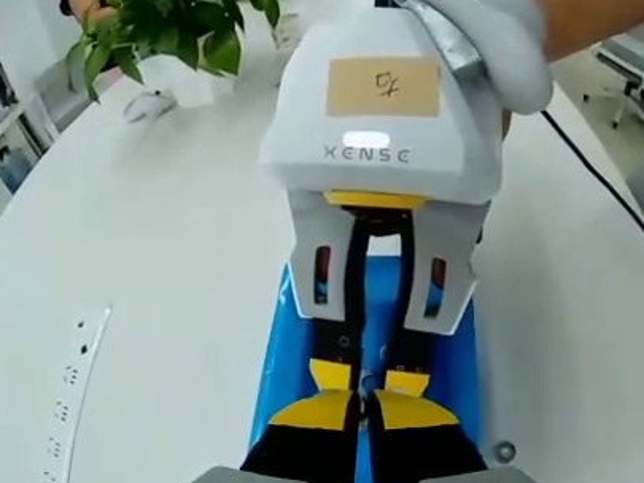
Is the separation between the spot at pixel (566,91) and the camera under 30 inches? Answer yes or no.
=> no
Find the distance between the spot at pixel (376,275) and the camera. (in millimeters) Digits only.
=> 230
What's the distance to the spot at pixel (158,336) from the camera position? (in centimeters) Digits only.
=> 27.0
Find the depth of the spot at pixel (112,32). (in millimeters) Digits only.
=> 361
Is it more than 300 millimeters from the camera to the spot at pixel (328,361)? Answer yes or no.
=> no
